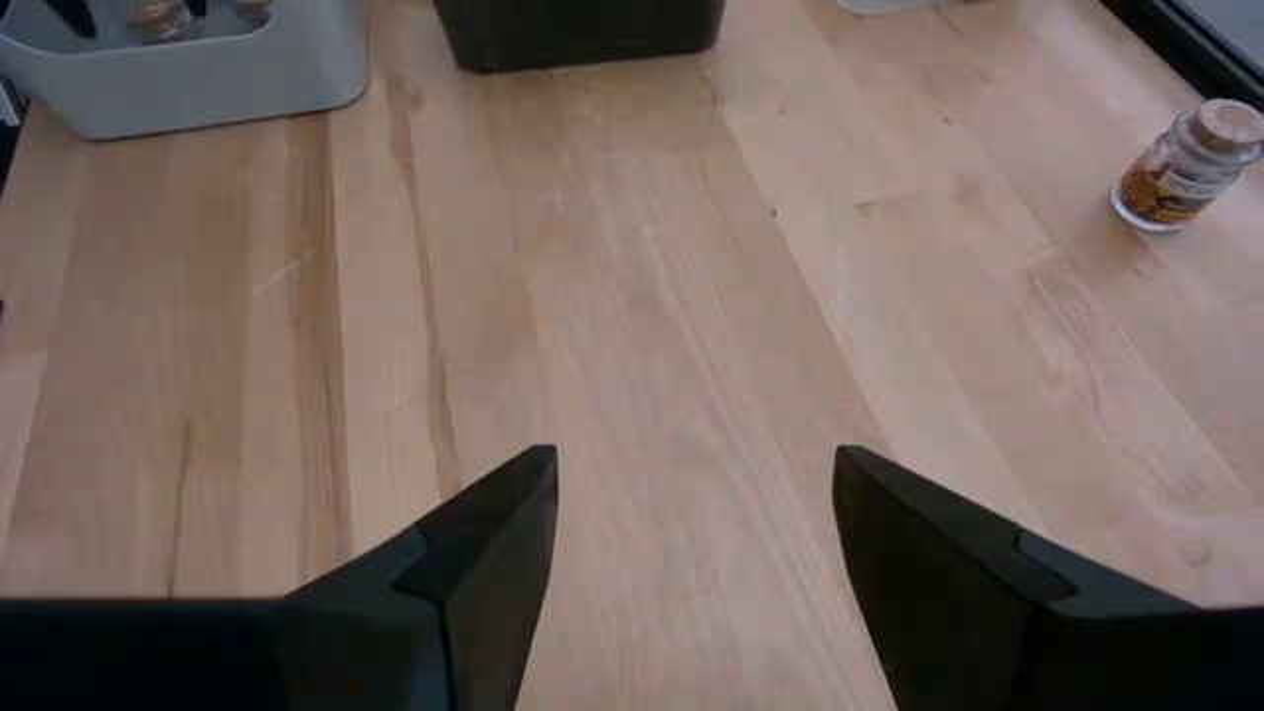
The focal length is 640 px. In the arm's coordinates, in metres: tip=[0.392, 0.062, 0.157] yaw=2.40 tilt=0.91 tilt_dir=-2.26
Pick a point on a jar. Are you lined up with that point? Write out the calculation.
Jar: at (1191, 164)
Going straight down, the gripper lands at: (691, 623)
Offset right in the image ≈ 0.257 m
Offset up in the image ≈ 0.205 m
Image right, in the arm's axes = (cos(yaw), sin(yaw)) = (cos(2.40), sin(2.40)) = (-0.737, 0.675)
Image up, in the arm's axes = (-sin(yaw), cos(yaw)) = (-0.675, -0.737)
Move = offset right * image right + offset up * image up = 0.257 * (-0.737, 0.675) + 0.205 * (-0.675, -0.737) = (-0.328, 0.022) m
New position = tip + move = (0.392, 0.062) + (-0.328, 0.022) = (0.064, 0.084) m
Distance to move = sqrt((-0.328)^2 + 0.022^2) = 0.329 m
Lined up (within 0.02 m)? 0.329 >= 0.02, so no
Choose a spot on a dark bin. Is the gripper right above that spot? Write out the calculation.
Dark bin: at (510, 36)
Going straight down, the gripper lands at: (691, 623)
Offset right in the image ≈ -0.097 m
Offset up in the image ≈ 0.331 m
Image right, in the arm's axes = (cos(yaw), sin(yaw)) = (cos(2.40), sin(2.40)) = (-0.737, 0.675)
Image up, in the arm's axes = (-sin(yaw), cos(yaw)) = (-0.675, -0.737)
Move = offset right * image right + offset up * image up = -0.097 * (-0.737, 0.675) + 0.331 * (-0.675, -0.737) = (-0.152, -0.309) m
New position = tip + move = (0.392, 0.062) + (-0.152, -0.309) = (0.240, -0.247) m
Distance to move = sqrt((-0.152)^2 + (-0.309)^2) = 0.344 m
Lined up (within 0.02 m)? 0.344 >= 0.02, so no
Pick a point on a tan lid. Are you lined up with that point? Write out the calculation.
Tan lid: at (1227, 119)
Going straight down, the gripper lands at: (691, 623)
Offset right in the image ≈ 0.268 m
Offset up in the image ≈ 0.217 m
Image right, in the arm's axes = (cos(yaw), sin(yaw)) = (cos(2.40), sin(2.40)) = (-0.737, 0.675)
Image up, in the arm's axes = (-sin(yaw), cos(yaw)) = (-0.675, -0.737)
Move = offset right * image right + offset up * image up = 0.268 * (-0.737, 0.675) + 0.217 * (-0.675, -0.737) = (-0.344, 0.021) m
New position = tip + move = (0.392, 0.062) + (-0.344, 0.021) = (0.048, 0.083) m
Distance to move = sqrt((-0.344)^2 + 0.021^2) = 0.345 m
Lined up (within 0.02 m)? 0.345 >= 0.02, so no
